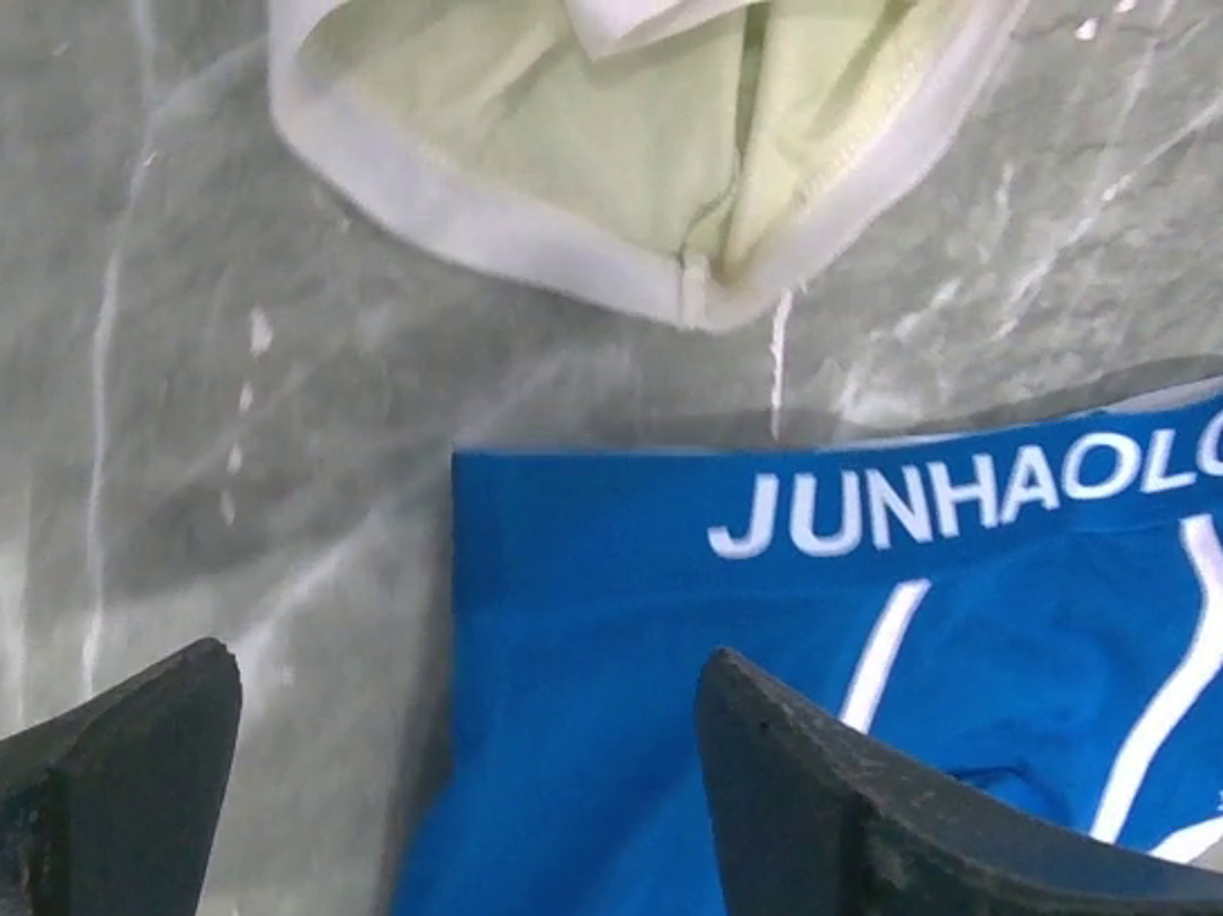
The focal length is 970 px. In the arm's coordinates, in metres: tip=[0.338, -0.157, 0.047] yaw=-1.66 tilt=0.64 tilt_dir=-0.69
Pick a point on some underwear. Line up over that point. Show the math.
Underwear: pixel (1109, 600)
Going straight down, the gripper lands at: (392, 570)
Gap right in the picture ≈ 0.183 m
Gap up in the picture ≈ -0.030 m
Picture right, in the arm's axes = (cos(yaw), sin(yaw)) = (cos(-1.66), sin(-1.66)) = (-0.089, -0.996)
Picture up, in the arm's axes = (-sin(yaw), cos(yaw)) = (0.996, -0.089)
Move = gap right × picture right + gap up × picture up = 0.183 × (-0.089, -0.996) + (-0.030) × (0.996, -0.089) = (-0.046, -0.180) m
Target = tip + move = (0.338, -0.157) + (-0.046, -0.180) = (0.292, -0.337) m
Distance to move = √((-0.046)² + (-0.180)²) = 0.186 m
Lined up before moving (within 0.02 m)? 0.186 ≥ 0.02, so no
